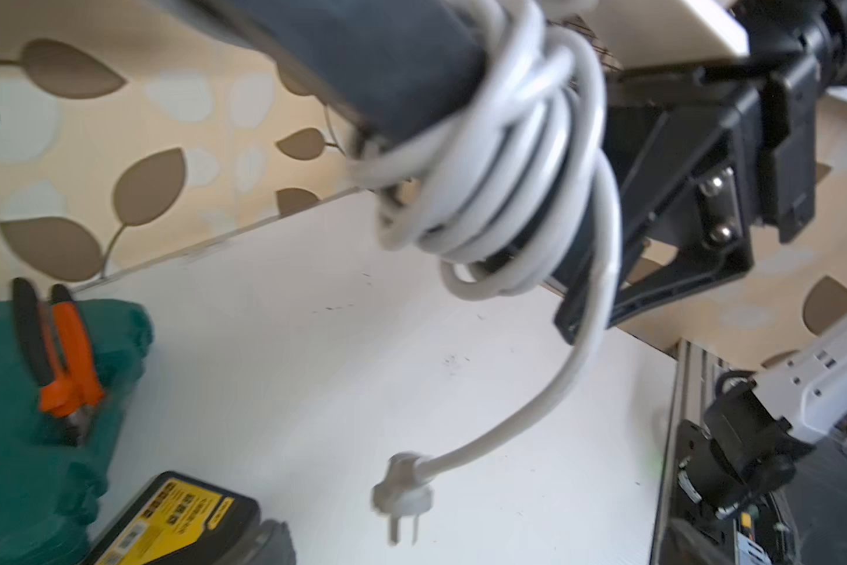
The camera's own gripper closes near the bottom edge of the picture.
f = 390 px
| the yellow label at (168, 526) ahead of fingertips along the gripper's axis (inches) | 5.5 |
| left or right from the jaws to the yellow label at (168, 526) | left |
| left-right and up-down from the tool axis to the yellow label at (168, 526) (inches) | 9.3 left and 7.1 down |
